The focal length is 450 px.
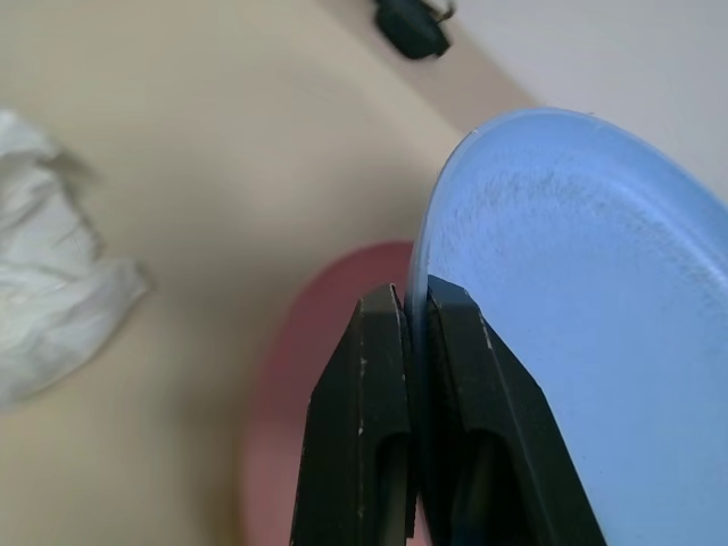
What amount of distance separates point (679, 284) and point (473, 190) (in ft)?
0.37

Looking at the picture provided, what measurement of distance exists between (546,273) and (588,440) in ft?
0.17

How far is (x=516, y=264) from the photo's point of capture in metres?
0.14

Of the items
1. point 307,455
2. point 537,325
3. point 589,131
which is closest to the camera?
point 307,455

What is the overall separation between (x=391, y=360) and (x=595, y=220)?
14.3cm

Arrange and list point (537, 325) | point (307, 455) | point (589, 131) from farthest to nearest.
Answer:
point (589, 131)
point (537, 325)
point (307, 455)

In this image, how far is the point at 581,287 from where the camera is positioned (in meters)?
0.15

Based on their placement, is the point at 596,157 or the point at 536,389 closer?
the point at 536,389

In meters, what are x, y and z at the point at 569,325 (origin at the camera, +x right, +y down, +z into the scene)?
(0.066, 0.017, 0.141)

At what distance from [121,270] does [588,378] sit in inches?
6.17

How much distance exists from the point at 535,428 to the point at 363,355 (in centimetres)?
2.6

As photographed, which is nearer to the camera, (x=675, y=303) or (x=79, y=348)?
(x=79, y=348)

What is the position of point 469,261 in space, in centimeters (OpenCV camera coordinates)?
(3.2, -0.3, 13.1)

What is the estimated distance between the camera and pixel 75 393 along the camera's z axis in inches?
5.45

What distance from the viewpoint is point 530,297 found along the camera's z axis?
13.9 centimetres

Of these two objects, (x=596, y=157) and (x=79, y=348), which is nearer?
(x=79, y=348)

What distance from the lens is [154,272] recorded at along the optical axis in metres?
0.17

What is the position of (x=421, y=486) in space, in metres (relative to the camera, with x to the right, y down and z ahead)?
(0.009, 0.032, 0.068)

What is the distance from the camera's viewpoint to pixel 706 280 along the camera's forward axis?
0.19m

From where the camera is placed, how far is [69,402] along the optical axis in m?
0.14

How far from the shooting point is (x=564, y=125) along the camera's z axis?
0.534 ft

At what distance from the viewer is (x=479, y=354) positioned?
0.224 feet
